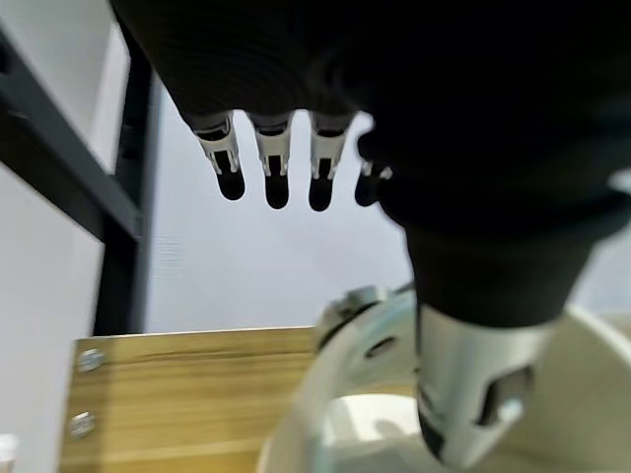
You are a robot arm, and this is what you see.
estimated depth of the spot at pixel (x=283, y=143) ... 14 centimeters
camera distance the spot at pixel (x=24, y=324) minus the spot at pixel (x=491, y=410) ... 17 centimeters
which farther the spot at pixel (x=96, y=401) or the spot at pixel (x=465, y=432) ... the spot at pixel (x=96, y=401)
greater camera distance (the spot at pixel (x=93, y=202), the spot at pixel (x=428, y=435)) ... the spot at pixel (x=93, y=202)
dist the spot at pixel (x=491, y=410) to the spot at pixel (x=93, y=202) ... 18 centimeters
